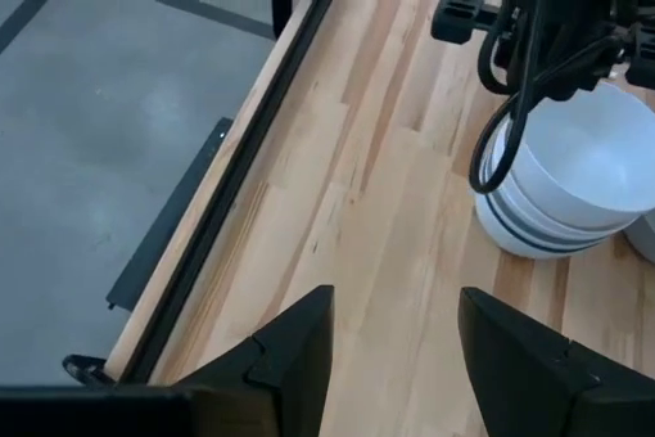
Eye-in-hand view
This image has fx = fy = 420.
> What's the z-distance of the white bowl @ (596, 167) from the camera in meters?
0.419 m
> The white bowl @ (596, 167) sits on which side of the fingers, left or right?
right
